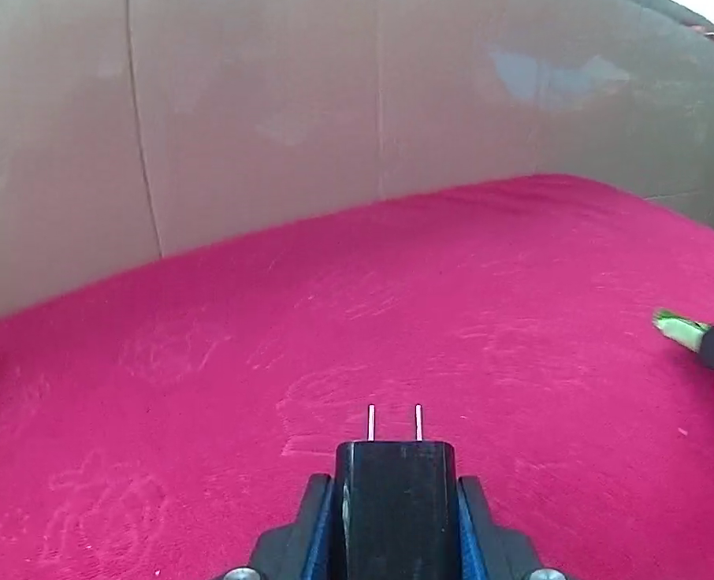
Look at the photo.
- camera depth of the surface at (255, 157): 359 millimetres
- foreground pick, the surface at (667, 401) vs the surface at (392, 451): the surface at (392, 451)
- the surface at (106, 379) vs the surface at (474, 280) nearer: the surface at (106, 379)
- the surface at (583, 366) z distance from camera: 223 millimetres
- the surface at (252, 425) distance from viewpoint: 198 millimetres
